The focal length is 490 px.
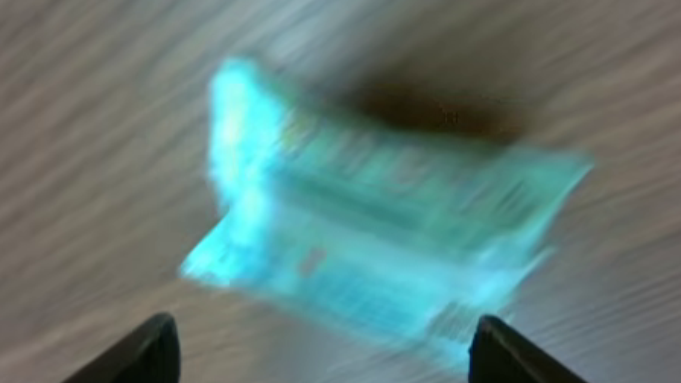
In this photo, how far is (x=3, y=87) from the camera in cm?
18.4

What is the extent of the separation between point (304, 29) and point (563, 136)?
0.10 metres

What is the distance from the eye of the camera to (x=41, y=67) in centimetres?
18.1

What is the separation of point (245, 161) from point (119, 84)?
56 millimetres

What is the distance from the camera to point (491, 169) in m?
0.19

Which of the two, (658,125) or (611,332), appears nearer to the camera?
(658,125)

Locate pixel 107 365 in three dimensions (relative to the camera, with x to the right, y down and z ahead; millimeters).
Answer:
(-34, 25, 71)

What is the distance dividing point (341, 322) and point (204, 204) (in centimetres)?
7.5

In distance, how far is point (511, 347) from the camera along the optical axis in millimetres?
80

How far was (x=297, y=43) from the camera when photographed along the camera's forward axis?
175 mm

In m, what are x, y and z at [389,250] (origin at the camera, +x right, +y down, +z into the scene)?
(0.017, 0.020, 0.173)

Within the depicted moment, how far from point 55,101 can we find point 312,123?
0.331 feet

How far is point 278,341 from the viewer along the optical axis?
0.705 feet

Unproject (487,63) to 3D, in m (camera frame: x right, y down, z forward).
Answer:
(0.052, -0.046, 0.175)

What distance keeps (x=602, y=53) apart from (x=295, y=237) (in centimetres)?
12.6

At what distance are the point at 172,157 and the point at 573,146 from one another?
0.499 ft

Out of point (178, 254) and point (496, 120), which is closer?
point (496, 120)

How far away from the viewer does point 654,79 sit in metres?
0.17

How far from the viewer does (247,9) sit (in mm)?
172

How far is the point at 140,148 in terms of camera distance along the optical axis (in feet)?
0.62

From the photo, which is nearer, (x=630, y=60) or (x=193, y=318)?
(x=630, y=60)
